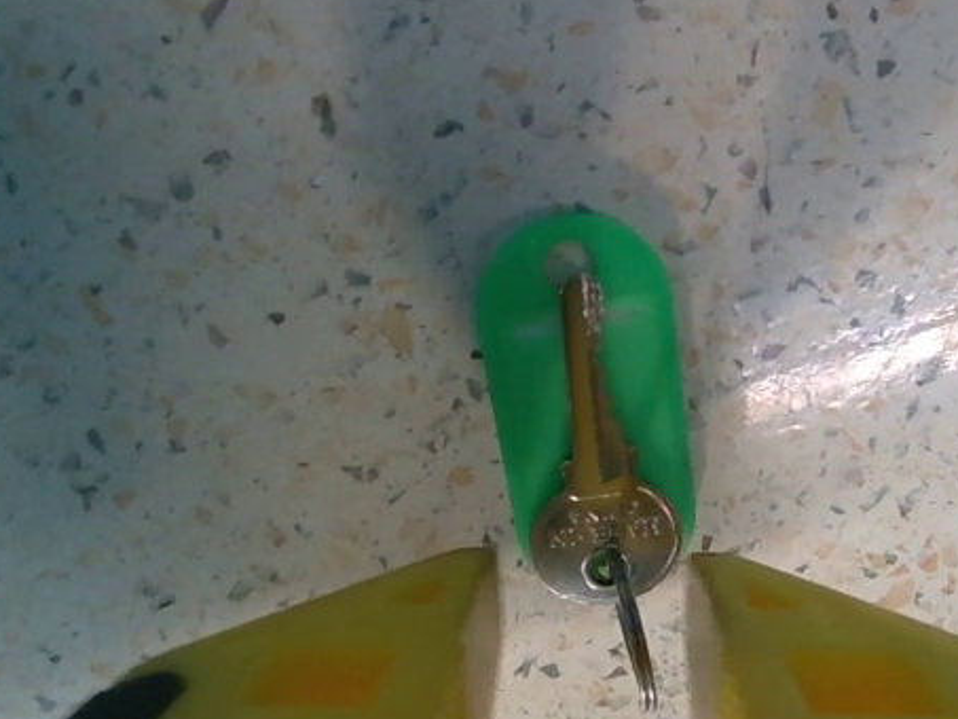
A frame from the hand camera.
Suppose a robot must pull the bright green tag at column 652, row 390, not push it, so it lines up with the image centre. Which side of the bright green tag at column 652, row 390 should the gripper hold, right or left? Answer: left
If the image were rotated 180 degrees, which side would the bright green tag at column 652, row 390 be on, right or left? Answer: left
